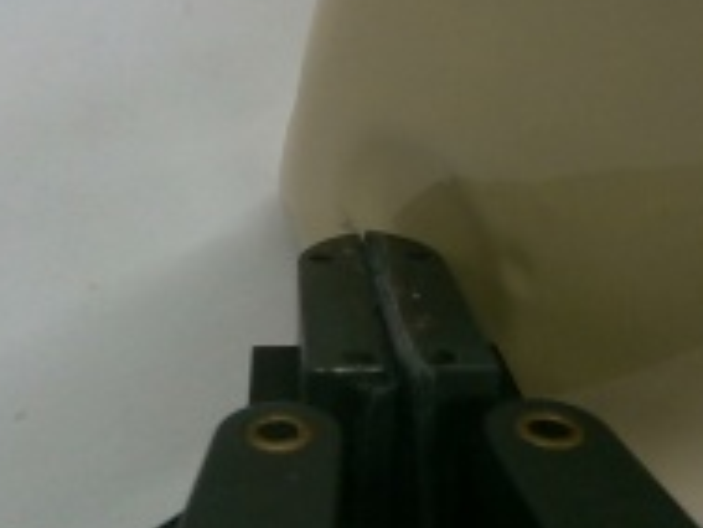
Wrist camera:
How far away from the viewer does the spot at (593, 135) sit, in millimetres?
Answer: Around 78 mm.
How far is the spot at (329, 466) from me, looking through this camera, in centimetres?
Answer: Around 6.8 cm.
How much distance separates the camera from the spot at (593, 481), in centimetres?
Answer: Around 6.6 cm.
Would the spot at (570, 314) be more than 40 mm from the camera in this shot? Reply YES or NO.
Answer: YES.
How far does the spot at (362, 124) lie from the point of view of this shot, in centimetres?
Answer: Around 10.9 cm.
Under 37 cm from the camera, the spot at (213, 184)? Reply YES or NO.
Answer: YES.
